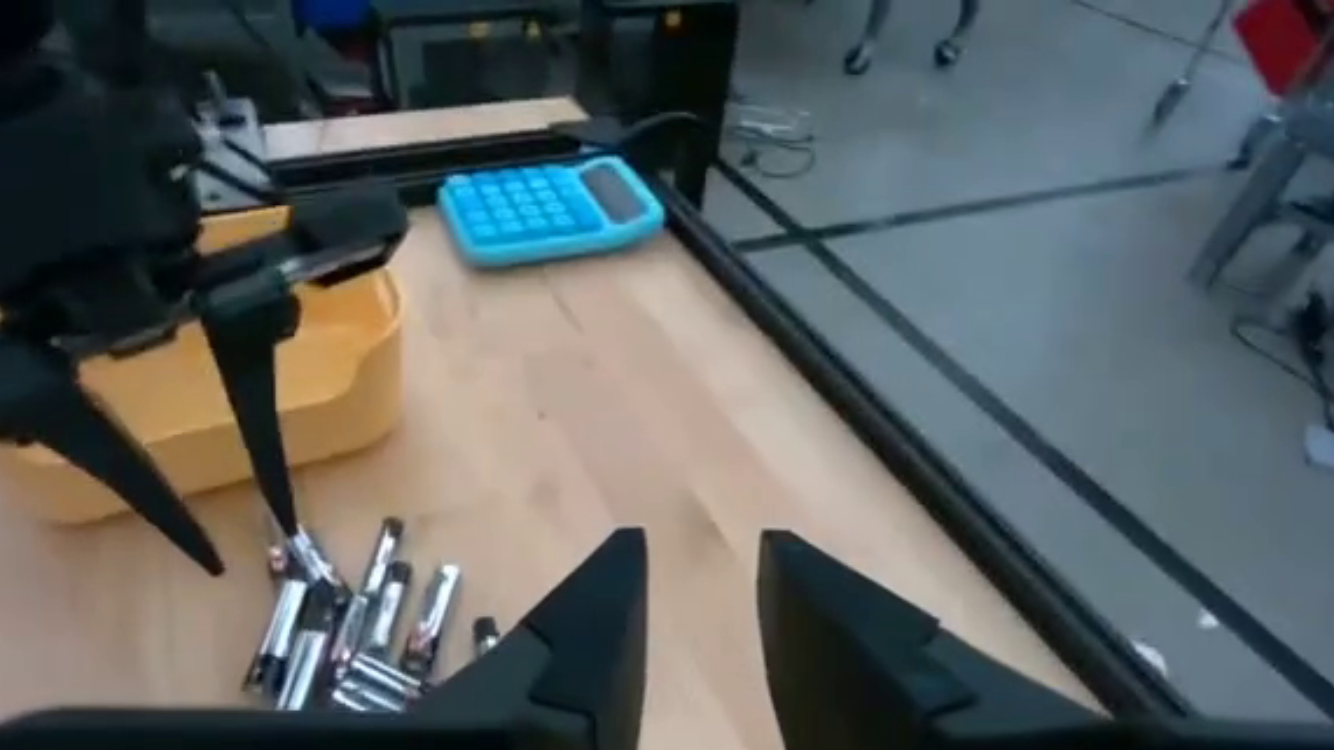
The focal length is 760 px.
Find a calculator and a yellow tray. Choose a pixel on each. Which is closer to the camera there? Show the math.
Calculator: pixel (529, 213), depth ≈ 56.0 cm
Yellow tray: pixel (160, 389), depth ≈ 42.6 cm
Depths: 42.6 < 56.0
Closer: yellow tray
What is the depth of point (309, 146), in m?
0.649
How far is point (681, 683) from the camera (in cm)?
32.4
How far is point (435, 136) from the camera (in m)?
0.684
